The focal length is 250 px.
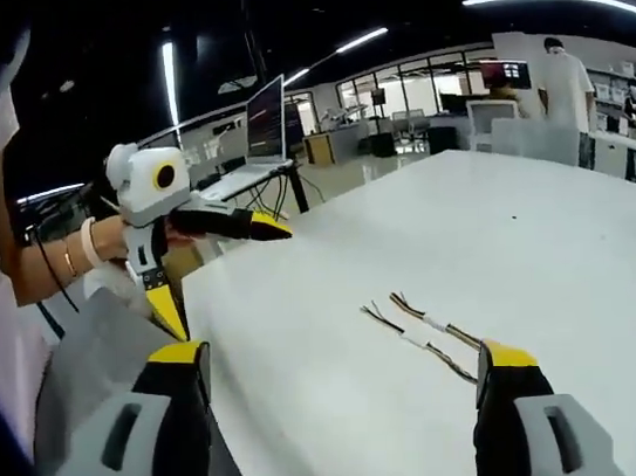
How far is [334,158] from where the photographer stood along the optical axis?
475.6cm

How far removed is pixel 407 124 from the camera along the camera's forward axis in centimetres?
464.9

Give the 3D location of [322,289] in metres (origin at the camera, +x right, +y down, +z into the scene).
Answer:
(0.007, 0.079, 0.374)

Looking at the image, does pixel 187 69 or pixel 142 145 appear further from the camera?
pixel 142 145

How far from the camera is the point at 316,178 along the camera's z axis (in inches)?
161.49

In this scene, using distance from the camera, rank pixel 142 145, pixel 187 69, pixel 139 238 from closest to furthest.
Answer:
pixel 139 238, pixel 187 69, pixel 142 145

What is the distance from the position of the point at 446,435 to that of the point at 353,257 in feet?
1.06

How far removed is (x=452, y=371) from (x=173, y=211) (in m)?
0.33

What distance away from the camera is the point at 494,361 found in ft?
0.24

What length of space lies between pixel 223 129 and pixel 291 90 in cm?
178.8

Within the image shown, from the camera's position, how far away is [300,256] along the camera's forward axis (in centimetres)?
48.2

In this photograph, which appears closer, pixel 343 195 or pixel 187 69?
pixel 343 195

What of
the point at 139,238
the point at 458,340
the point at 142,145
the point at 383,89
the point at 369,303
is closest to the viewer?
the point at 139,238

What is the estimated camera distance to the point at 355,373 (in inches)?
9.02

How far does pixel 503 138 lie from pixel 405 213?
79.6 centimetres

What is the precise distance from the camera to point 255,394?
23.1 cm

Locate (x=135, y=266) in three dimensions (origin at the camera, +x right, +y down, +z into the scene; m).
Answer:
(-0.193, 0.029, 0.207)

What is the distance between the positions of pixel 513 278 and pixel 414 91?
5.94 metres

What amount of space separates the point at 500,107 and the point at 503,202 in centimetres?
169.6

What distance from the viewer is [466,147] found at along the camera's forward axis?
10.837 feet

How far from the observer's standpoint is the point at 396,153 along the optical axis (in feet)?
14.68

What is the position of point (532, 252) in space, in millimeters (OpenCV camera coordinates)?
(338, 22, 283)
